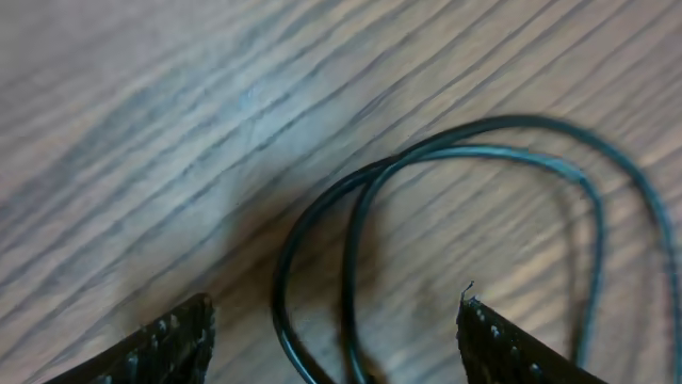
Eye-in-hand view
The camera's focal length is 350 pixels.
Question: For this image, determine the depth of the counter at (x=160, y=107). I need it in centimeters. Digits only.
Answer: 11.0

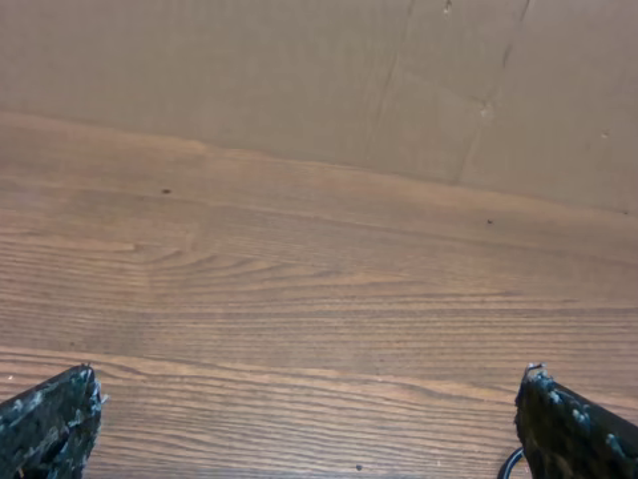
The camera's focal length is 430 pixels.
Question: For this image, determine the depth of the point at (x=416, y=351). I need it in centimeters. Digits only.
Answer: 33.9

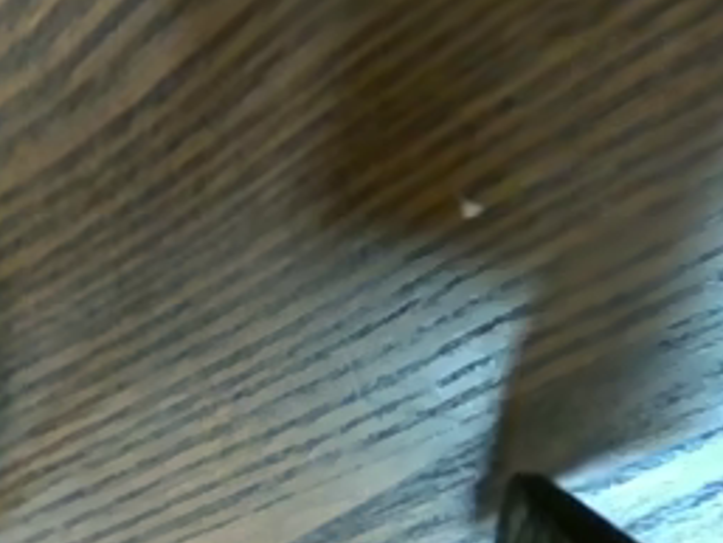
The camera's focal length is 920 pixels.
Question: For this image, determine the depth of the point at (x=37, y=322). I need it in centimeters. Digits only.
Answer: 10.1

